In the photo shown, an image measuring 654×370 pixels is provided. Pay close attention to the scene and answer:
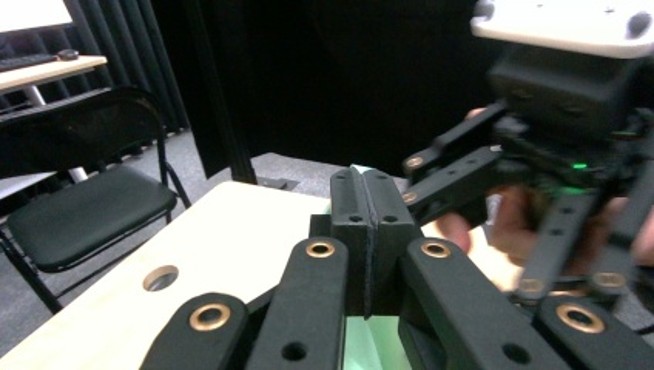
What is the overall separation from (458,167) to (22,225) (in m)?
1.181

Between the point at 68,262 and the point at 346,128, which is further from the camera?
the point at 346,128

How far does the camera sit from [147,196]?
0.994m

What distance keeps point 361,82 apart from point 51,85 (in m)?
1.581

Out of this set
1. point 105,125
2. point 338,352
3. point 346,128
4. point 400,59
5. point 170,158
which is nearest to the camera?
point 338,352

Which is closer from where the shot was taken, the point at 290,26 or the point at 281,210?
the point at 281,210

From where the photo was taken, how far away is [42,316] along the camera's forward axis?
1.202m

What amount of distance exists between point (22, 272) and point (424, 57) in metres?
1.283

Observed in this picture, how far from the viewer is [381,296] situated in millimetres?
84

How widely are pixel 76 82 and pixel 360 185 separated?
2.211 m

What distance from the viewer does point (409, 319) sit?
77 mm

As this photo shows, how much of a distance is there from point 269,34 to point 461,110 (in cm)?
80.2

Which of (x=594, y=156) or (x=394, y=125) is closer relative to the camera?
(x=594, y=156)

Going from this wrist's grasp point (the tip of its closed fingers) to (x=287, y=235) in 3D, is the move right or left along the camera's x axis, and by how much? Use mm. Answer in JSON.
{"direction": "left", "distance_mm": 71}

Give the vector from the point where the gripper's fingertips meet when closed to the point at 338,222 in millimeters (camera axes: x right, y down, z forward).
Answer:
(-7, 2, -31)

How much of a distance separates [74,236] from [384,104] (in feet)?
3.518

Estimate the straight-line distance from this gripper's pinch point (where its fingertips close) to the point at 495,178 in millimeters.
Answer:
81

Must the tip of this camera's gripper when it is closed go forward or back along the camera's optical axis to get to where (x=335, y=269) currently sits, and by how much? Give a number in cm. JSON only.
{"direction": "back", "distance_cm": 4.6}

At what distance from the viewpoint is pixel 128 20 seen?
1966 mm

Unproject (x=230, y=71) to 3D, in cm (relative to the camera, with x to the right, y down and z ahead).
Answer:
(-39.5, -46.7, 136.8)

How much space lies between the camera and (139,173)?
1130 millimetres

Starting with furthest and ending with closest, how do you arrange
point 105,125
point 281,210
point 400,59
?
1. point 400,59
2. point 105,125
3. point 281,210

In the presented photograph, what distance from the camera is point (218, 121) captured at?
4.711 ft

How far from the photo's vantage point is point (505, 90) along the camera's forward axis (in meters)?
0.133

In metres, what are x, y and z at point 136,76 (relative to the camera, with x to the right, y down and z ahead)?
(-1.178, -0.676, 2.058)

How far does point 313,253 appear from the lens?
0.240 feet

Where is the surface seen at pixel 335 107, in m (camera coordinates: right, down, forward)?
(0.035, -0.328, 1.401)
